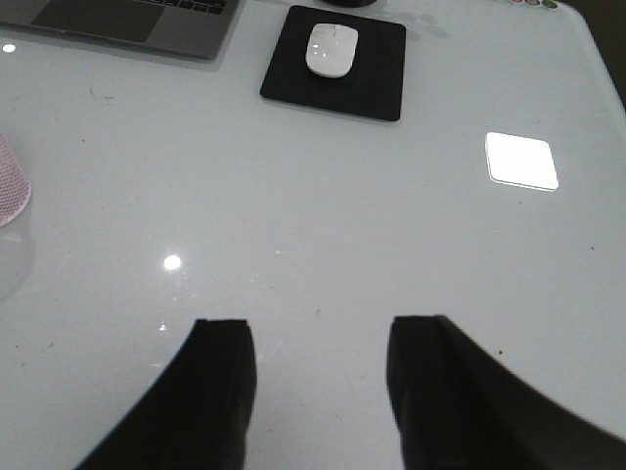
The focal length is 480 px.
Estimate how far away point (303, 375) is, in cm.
36.4
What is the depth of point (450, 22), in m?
0.694
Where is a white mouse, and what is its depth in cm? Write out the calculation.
Location: (331, 48)
Opposite edges: (308, 46), (354, 55)
Apparent size = √((354 − 308)² + (55 − 46)²) = 47 px
Physical size ≈ 5.7 cm
Depth = focal length × physical size ÷ apparent size = 480 × 5.7 ÷ 47 = 58.2 cm
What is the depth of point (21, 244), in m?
0.405
